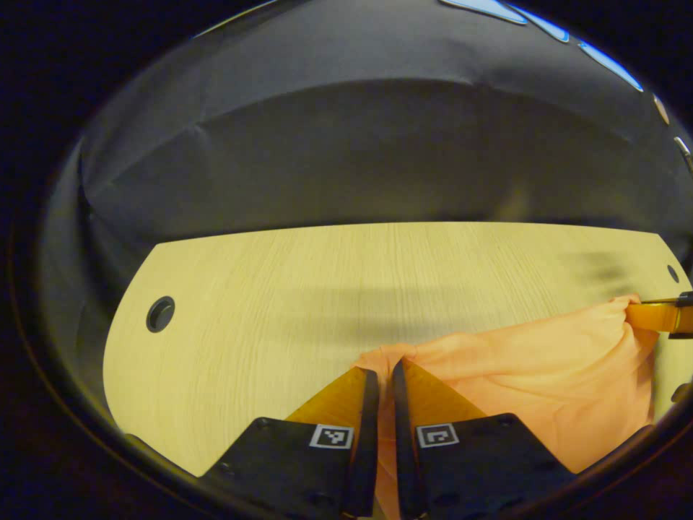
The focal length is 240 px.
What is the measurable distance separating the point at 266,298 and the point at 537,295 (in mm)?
296

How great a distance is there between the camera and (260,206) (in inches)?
11.36

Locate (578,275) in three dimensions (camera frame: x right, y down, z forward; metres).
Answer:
(0.290, 0.021, 0.180)

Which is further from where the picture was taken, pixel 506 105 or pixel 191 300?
pixel 191 300

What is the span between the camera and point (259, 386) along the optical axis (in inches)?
6.78

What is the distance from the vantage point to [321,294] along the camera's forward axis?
0.231 meters

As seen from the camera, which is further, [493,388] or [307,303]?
[307,303]

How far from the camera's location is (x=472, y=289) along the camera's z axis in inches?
8.11

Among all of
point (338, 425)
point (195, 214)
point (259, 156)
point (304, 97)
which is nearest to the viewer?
point (338, 425)

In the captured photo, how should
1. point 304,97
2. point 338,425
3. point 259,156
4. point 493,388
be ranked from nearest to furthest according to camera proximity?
point 338,425 → point 493,388 → point 304,97 → point 259,156

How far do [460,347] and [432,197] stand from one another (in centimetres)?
19.3

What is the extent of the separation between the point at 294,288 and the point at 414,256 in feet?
0.451

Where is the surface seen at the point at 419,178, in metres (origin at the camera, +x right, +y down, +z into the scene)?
(0.079, -0.106, 0.235)

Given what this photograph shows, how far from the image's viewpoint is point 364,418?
0.244ft

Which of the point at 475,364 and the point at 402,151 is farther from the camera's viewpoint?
the point at 402,151

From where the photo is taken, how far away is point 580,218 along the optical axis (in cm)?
22.7

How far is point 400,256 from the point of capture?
0.826 ft

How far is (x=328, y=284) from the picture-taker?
239 mm

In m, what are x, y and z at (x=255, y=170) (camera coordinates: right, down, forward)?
(-0.113, -0.120, 0.244)

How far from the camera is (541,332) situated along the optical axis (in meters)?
0.145

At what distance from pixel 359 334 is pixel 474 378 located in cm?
10.9

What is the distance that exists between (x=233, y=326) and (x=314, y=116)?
0.255m

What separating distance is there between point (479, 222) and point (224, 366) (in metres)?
0.364
